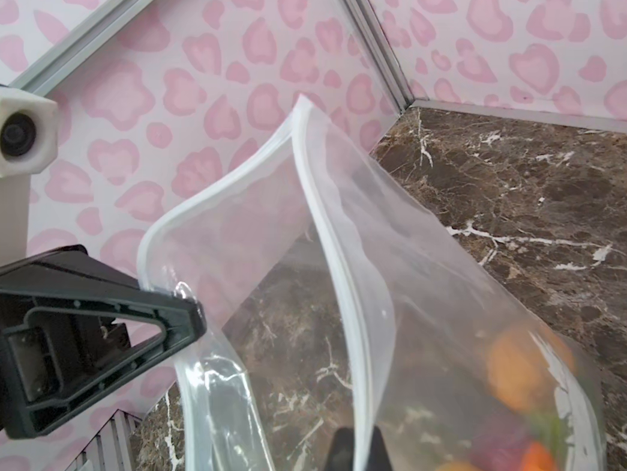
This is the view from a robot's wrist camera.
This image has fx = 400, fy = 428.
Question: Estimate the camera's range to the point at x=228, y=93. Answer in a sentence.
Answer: I'd say 64.8 centimetres.

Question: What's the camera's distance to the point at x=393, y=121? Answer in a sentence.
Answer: The point at x=393, y=121 sits about 81.6 centimetres away.

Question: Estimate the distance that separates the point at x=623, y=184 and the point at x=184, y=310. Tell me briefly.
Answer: Straight line: 46.0 centimetres.

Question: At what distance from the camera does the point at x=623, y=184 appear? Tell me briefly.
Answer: About 40.7 centimetres.

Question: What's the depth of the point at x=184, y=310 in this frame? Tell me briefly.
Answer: Estimated at 18.1 centimetres.

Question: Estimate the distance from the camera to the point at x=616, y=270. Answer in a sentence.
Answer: I'd say 36.3 centimetres.

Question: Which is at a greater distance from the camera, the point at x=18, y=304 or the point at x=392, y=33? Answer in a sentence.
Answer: I think the point at x=392, y=33.

